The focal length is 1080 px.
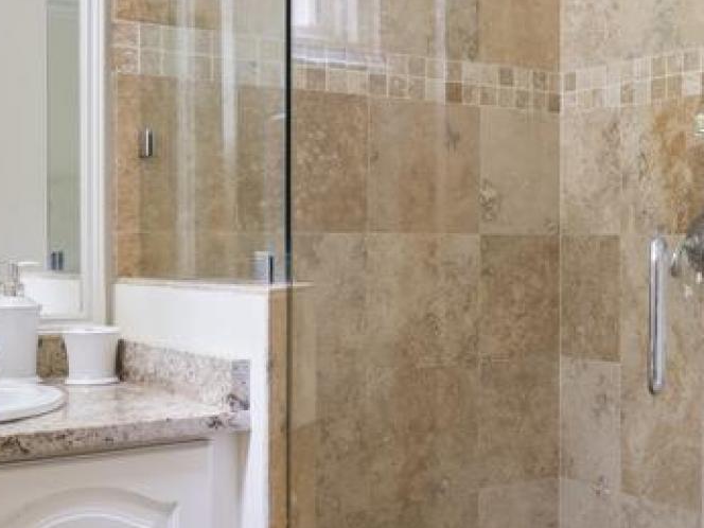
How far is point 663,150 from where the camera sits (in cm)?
223

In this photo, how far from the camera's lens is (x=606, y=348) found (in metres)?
2.30

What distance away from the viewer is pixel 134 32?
2.46 meters

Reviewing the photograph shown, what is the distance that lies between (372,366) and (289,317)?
8.3 inches

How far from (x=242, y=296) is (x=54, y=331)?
0.68 metres

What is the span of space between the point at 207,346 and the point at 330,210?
0.36 meters

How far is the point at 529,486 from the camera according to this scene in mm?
2284

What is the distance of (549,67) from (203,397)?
102 centimetres

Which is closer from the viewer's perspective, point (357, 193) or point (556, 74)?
point (357, 193)

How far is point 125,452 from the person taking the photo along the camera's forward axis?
188 cm

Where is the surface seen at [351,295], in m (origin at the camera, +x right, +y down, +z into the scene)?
(0.00, 0.06, 1.96)

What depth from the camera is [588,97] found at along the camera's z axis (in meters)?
2.34

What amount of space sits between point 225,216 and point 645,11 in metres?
1.00

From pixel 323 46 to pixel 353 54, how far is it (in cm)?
7

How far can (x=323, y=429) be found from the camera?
1930 mm

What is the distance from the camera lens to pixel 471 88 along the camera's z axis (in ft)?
7.12

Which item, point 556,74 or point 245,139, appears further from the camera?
point 556,74

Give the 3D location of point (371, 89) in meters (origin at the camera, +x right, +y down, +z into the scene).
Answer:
(0.04, -0.33, 2.01)

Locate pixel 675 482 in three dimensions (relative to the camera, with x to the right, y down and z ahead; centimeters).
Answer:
(68, 46, 220)

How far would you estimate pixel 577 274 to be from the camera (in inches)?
90.9
